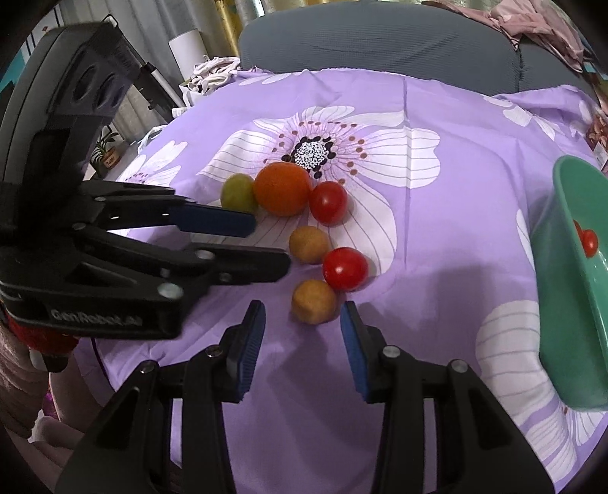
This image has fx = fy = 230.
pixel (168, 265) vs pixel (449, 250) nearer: Pixel (168, 265).
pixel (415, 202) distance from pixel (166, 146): 403 mm.
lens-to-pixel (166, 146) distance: 335 mm.
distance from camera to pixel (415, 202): 162 mm.
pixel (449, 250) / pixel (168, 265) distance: 154 mm.
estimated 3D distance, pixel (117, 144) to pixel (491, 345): 2595 mm.
